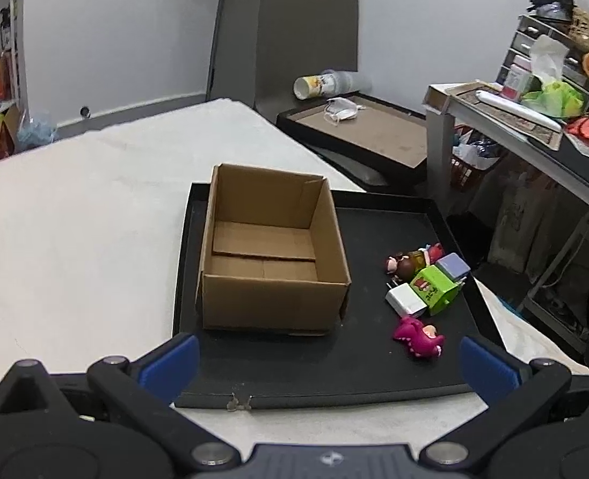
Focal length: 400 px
does the spot at pixel [58, 94] sit further than 0.8 m away from the lens
Options: No | Yes
Answer:
Yes
Please report the distance between the lens and the spot at pixel [164, 103].
Options: 5.54 m | 1.80 m | 3.16 m
Answer:
1.80 m
How far off is the spot at pixel [68, 79] from whoever took this picture?
Options: 3.02 m | 1.41 m
Answer:
1.41 m
what depth is the spot at pixel [528, 68] at
Options: 0.31 m | 0.60 m | 0.16 m
Answer:
0.60 m
distance from camera to the spot at pixel [377, 352]?
Options: 0.28 m | 0.47 m
Answer:
0.47 m
Which of the spot at pixel [257, 361] and the spot at pixel [506, 36] is the camera farther from?
Options: the spot at pixel [257, 361] | the spot at pixel [506, 36]
Answer:
the spot at pixel [506, 36]
The spot at pixel [257, 361] and the spot at pixel [164, 103]: distance?
Options: 0.36 m | 1.70 m | 3.68 m | 0.78 m
Answer:
1.70 m
